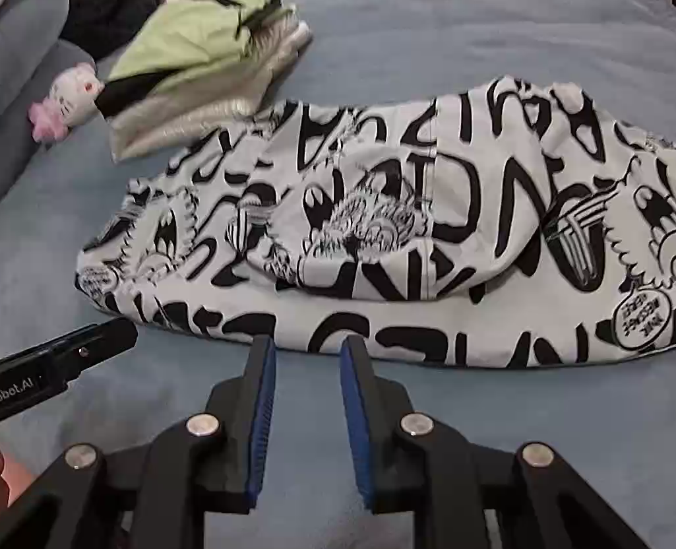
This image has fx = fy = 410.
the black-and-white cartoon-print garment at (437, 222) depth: 29.3 cm
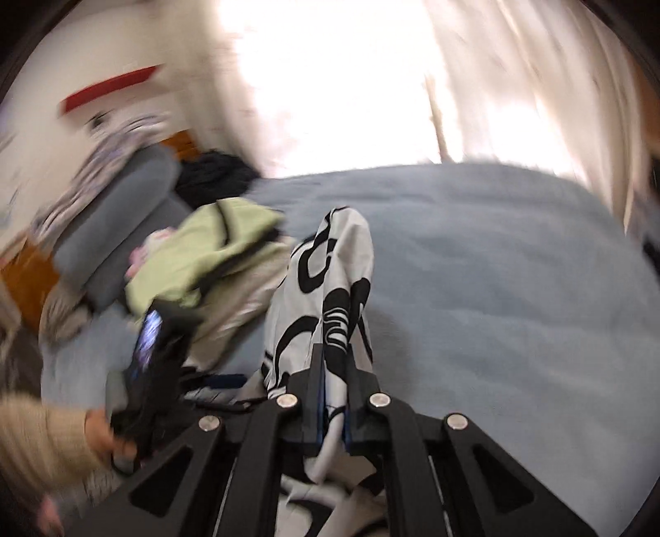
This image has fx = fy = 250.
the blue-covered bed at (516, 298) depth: 27.3 cm
